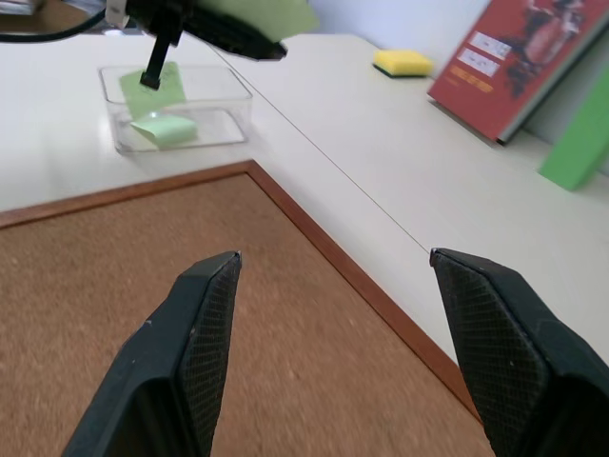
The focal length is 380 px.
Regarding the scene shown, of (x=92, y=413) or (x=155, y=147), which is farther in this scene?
(x=155, y=147)

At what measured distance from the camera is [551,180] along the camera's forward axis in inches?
19.31

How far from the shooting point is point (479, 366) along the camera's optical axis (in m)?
0.08

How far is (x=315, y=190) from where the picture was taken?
0.38 m

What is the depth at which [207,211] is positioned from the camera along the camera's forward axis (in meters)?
0.31

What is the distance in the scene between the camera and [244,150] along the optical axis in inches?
16.41

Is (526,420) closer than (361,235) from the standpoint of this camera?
Yes

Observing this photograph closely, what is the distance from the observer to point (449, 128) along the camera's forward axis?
22.26 inches

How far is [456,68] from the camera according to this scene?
1.937 feet

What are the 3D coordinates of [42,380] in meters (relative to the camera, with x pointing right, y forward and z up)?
(-0.130, 0.189, -0.077)

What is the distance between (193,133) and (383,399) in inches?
12.47

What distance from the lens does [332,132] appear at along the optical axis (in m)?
0.48

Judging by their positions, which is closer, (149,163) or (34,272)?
(34,272)

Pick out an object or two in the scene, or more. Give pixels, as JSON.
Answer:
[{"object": "clear box", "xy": [180, 137]}]

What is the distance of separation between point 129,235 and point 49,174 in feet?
0.39

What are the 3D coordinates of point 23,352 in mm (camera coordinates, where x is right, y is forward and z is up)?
(-147, 198, -66)

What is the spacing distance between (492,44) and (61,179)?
1.915 ft
